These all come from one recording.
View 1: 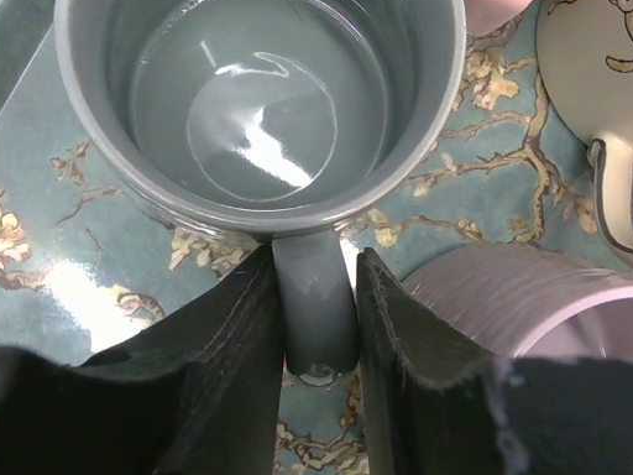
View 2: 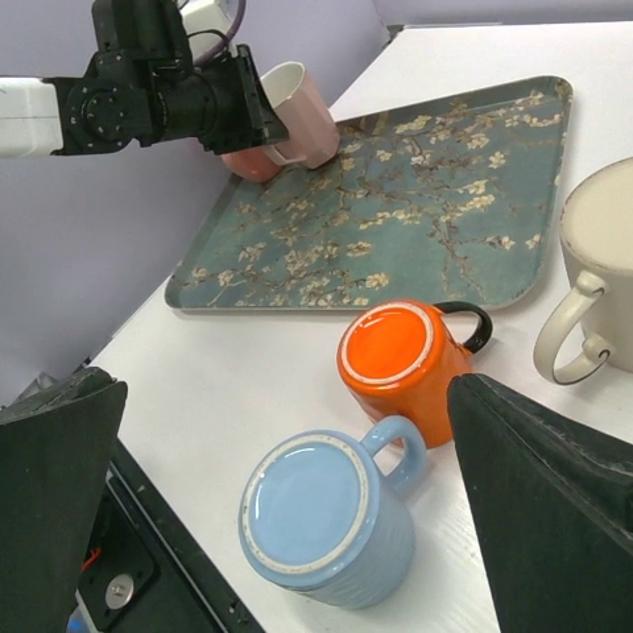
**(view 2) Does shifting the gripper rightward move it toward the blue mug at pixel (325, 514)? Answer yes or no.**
Yes.

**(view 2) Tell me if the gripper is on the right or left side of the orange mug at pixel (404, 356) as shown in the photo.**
left

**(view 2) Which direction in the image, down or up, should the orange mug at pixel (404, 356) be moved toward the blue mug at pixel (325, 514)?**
down

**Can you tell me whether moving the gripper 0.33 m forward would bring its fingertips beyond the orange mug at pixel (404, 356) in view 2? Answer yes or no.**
Yes.

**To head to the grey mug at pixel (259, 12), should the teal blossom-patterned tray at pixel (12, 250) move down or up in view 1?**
up

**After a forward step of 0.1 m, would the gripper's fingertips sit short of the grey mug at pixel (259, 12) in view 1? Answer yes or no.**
No.

